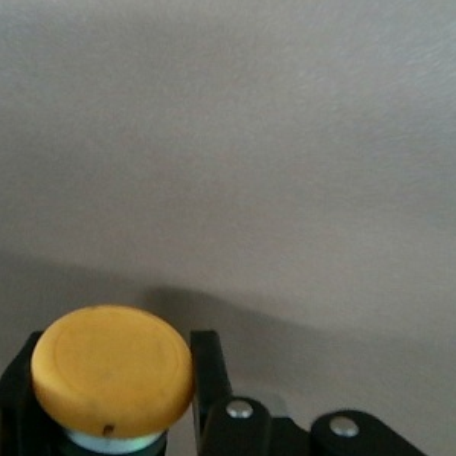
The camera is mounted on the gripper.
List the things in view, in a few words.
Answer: Round yellow-topped object, black gripper parts, plain grey surface
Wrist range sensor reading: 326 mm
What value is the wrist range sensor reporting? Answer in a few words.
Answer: 326 mm
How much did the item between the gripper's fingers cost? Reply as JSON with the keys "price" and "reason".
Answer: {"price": null, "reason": "The photo doesn't show what it cost, so I can't tell."}
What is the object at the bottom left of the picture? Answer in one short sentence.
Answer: It is a round yellow cap-like object with a pale part beneath it.
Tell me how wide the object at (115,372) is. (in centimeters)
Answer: 3.6
